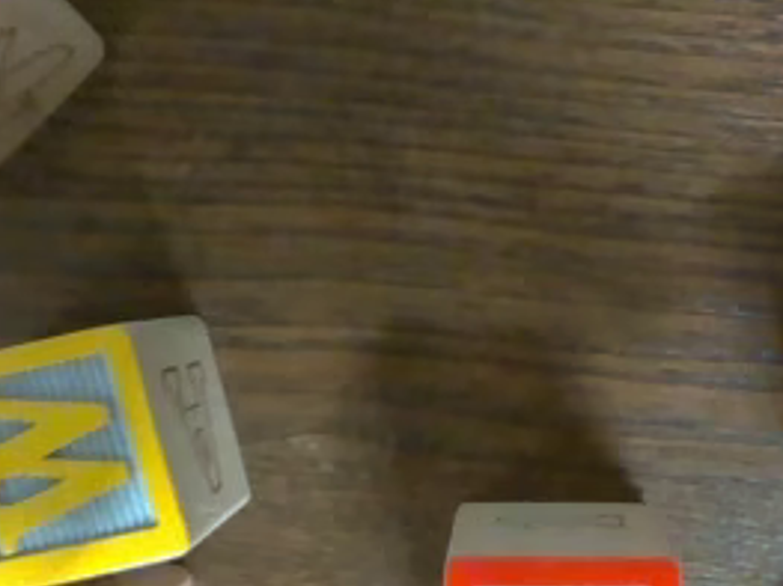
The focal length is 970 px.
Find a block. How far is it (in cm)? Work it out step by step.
Position in the image: (69, 429)
Edge pixels: (49, 341), (103, 573)
Span in the image = √((103 - 49)² + (573 - 341)²) = 238 px
True span ≈ 3.0 cm
Distance = focal length × true span / span in the image = 970 × 3.0 / 238 = 12.2 cm
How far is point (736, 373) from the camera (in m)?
0.15
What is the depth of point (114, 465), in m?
0.12
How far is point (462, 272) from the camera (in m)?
0.15
